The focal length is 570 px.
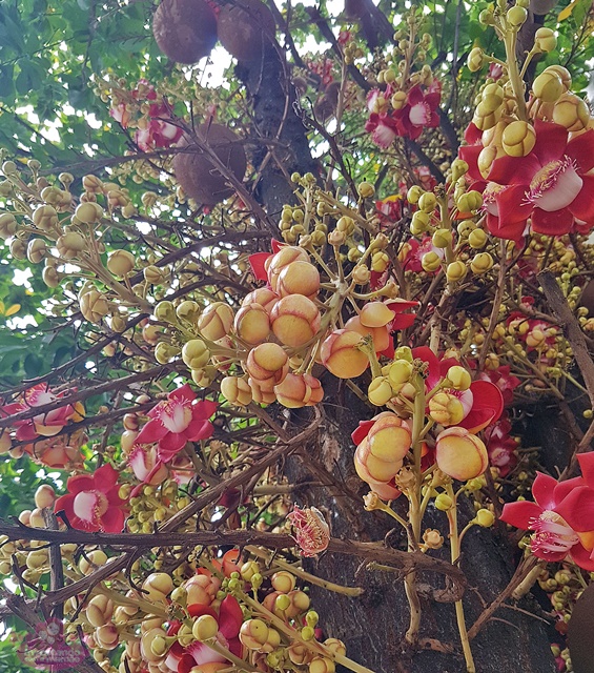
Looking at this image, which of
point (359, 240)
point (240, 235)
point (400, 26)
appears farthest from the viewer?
point (400, 26)

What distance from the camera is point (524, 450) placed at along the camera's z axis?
4.30 ft

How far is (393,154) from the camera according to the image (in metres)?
1.77

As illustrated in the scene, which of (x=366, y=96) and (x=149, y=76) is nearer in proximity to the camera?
(x=366, y=96)

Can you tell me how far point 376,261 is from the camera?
78cm

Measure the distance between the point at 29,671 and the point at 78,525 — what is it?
0.95 metres

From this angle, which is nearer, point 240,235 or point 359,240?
point 240,235

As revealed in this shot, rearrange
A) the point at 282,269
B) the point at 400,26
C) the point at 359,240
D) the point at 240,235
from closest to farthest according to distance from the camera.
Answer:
1. the point at 282,269
2. the point at 240,235
3. the point at 359,240
4. the point at 400,26

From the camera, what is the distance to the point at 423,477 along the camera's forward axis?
24.8 inches

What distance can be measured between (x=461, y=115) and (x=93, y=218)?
153 cm

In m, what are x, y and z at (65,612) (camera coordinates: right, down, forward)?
(-0.36, 0.43, 0.89)

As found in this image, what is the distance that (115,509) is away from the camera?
939 mm

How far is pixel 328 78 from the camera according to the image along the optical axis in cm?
225

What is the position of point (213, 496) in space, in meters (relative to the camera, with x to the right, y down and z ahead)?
(-0.11, 0.22, 0.78)

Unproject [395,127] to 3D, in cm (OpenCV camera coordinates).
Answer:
(25, -54, 146)

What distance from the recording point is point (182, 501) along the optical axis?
1025mm

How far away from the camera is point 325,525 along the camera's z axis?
2.25 ft

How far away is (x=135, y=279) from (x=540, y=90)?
0.84m

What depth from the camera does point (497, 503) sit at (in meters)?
0.96

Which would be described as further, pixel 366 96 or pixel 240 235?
pixel 366 96

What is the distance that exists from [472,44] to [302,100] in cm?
68

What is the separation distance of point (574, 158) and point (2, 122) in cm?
178

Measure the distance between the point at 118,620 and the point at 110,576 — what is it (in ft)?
0.26
